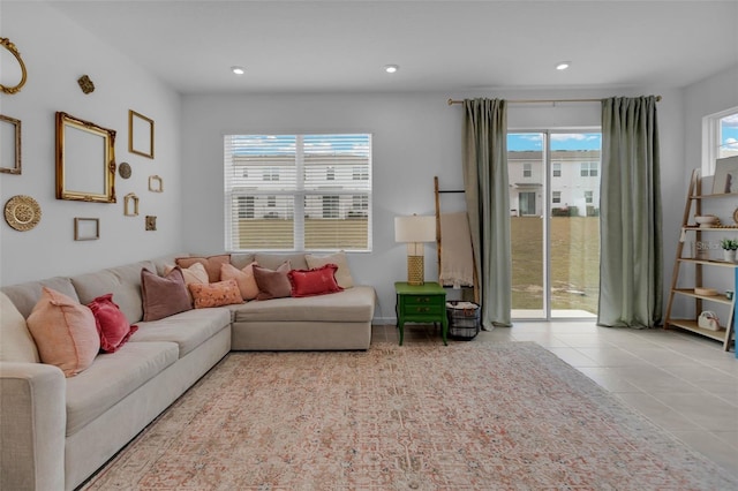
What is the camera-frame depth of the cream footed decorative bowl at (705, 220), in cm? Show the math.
Edges: (694, 220), (719, 220)
Actual size parallel to the image plane ≈ 25.7 cm
Size in the image = 719 - 694 = 25 px
Focal length ≈ 400 px
Depth = focal length * actual size / size in the image = 400 * 25.7 / 25 = 411.2 cm
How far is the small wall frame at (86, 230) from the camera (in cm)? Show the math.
Edges: (73, 228), (100, 228)
Actual size parallel to the image plane ≈ 21.5 cm
Size in the image = 100 - 73 = 27 px
Depth = focal length * actual size / size in the image = 400 * 21.5 / 27 = 318.5 cm
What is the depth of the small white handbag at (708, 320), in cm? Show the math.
Edges: (697, 321), (719, 321)
Actual size parallel to the image plane ≈ 22.6 cm
Size in the image = 719 - 697 = 22 px
Depth = focal length * actual size / size in the image = 400 * 22.6 / 22 = 410.9 cm
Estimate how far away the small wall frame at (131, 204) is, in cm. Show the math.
Edges: (131, 192), (131, 216)
Actual size parallel to the image plane ≈ 22.8 cm
Size in the image = 216 - 192 = 24 px
Depth = focal length * actual size / size in the image = 400 * 22.8 / 24 = 380.0 cm
